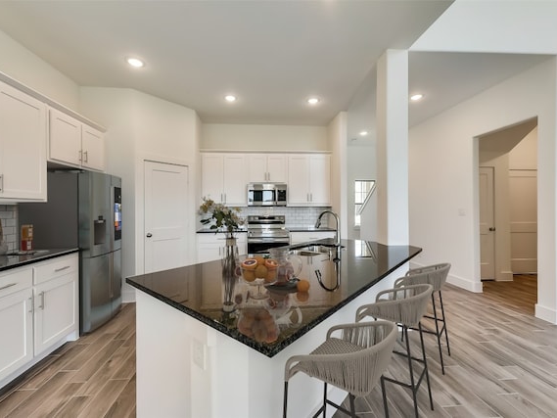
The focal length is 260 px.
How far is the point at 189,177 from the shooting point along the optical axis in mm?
4097

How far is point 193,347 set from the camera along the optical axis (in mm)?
1238

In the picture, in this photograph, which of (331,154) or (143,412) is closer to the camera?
(143,412)

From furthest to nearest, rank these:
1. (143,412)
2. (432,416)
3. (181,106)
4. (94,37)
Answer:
(181,106), (94,37), (432,416), (143,412)

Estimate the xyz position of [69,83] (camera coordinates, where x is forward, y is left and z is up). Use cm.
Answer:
(313, 262, 157)

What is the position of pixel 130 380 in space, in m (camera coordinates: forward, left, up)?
(1.91, 1.12, -1.29)

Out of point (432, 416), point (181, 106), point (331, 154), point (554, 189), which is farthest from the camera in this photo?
point (331, 154)

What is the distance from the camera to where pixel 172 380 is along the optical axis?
1348mm

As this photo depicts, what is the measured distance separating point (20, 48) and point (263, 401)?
3740 mm

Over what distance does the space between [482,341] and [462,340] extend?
0.58ft

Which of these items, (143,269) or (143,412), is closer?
(143,412)

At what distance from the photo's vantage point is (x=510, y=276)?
4.69 meters

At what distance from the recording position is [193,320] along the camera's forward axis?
1220mm

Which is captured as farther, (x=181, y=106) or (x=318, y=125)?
(x=318, y=125)

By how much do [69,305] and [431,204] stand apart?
5.47 metres

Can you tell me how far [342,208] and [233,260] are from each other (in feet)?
9.99

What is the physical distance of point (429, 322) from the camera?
9.76ft

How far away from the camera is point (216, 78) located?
319cm

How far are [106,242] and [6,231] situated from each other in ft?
2.69

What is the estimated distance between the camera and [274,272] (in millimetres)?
1328

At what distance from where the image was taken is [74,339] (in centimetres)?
248

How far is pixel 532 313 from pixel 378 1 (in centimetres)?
387

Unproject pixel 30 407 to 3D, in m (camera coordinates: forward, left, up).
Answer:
(1.64, 1.64, -1.31)
